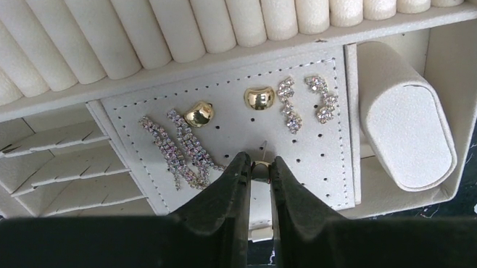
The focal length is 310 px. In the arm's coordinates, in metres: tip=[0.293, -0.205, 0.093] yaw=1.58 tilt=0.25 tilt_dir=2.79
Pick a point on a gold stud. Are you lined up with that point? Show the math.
Gold stud: pixel (201, 113)
Spot straight below the gripper: (259, 156)
Error right in the image ≈ -0.025 m
Error up in the image ≈ 0.026 m
Image right, in the arm's axes = (cos(yaw), sin(yaw)) = (cos(1.58), sin(1.58)) = (-0.009, 1.000)
Image up, in the arm's axes = (-sin(yaw), cos(yaw)) = (-1.000, -0.009)
Move = error right * image right + error up * image up = -0.025 * (-0.009, 1.000) + 0.026 * (-1.000, -0.009) = (-0.026, -0.025) m
Target = tip + move = (0.293, -0.205) + (-0.026, -0.025) = (0.267, -0.230) m
Length of the move = sqrt((-0.026)^2 + (-0.025)^2) = 0.036 m
Lined up (within 0.02 m)? 0.036 >= 0.02, so no
